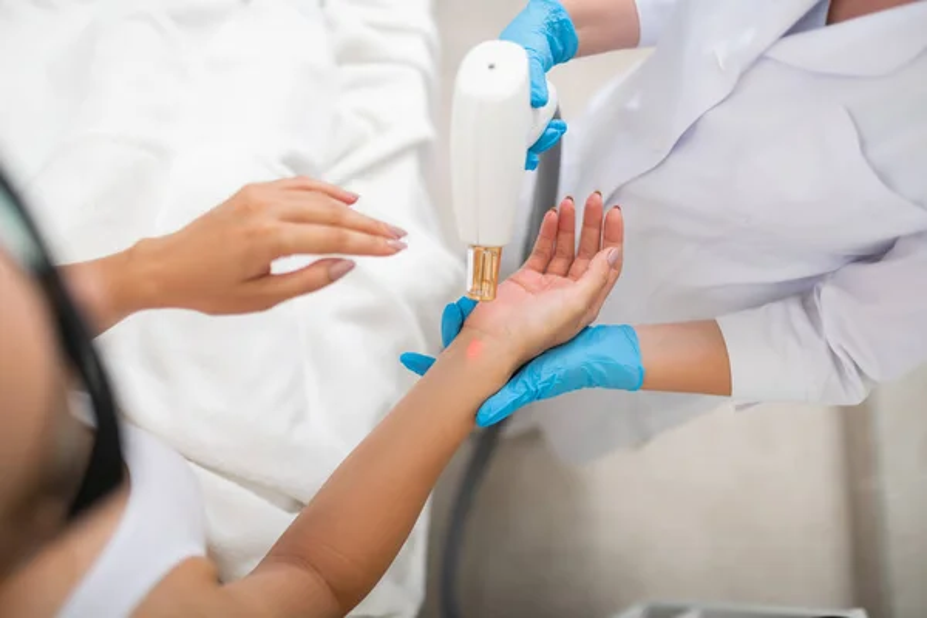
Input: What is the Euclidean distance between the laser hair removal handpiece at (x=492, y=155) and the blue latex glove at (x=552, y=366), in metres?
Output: 0.262 m
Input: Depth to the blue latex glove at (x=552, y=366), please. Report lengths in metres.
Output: 0.886 m
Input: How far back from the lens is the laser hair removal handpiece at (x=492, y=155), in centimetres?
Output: 69.9 cm
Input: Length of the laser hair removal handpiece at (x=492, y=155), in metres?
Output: 0.198 m
